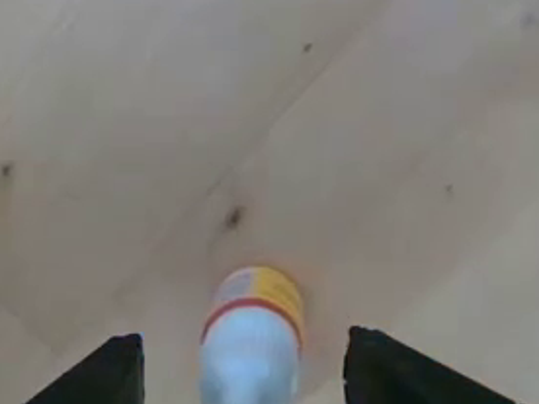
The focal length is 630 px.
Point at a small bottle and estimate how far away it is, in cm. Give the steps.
Location: (250, 334)
Opposite edges: (201, 348), (298, 356)
Apparent size = sqrt((298 - 201)^2 + (356 - 348)^2) = 97 px
Physical size ≈ 1.6 cm
Depth = focal length * physical size / apparent size = 630 * 1.6 / 97 = 10.4 cm
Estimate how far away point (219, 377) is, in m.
0.10
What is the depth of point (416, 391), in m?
0.08
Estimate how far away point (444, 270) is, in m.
0.13
